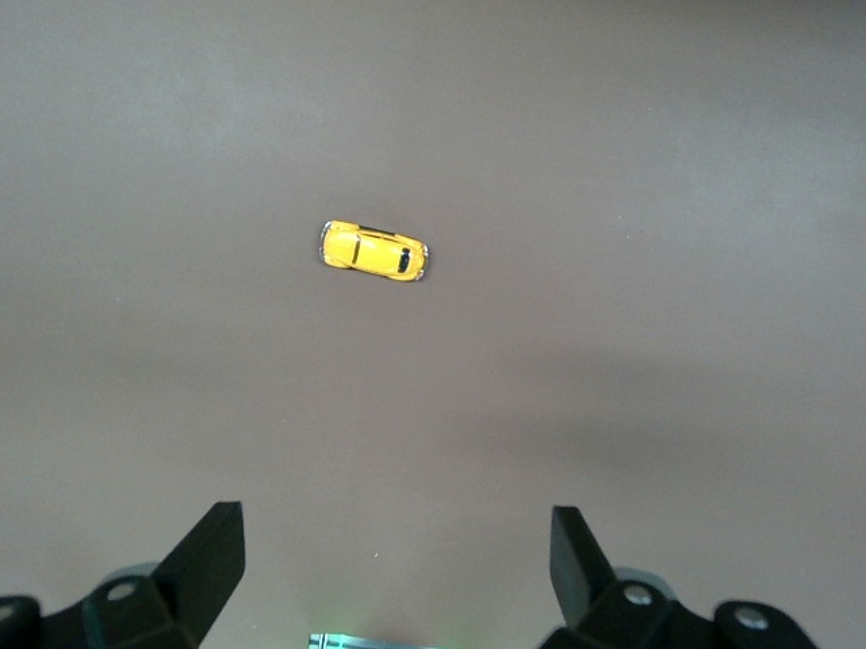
Operator: Estimate how much forward motion is left before the fingertips come level with the bright yellow beetle car at (356,246). In centimeters, please.
Robot: approximately 38 cm
Operator: Give the vertical distance between the gripper's pointing direction and the bright yellow beetle car at (356,246) in the hand-mounted camera view. In centimeters, please.
Robot: up 10 cm
Operator: Left of the end effector or right of it, where's the bright yellow beetle car at (356,246)?
Robot: left
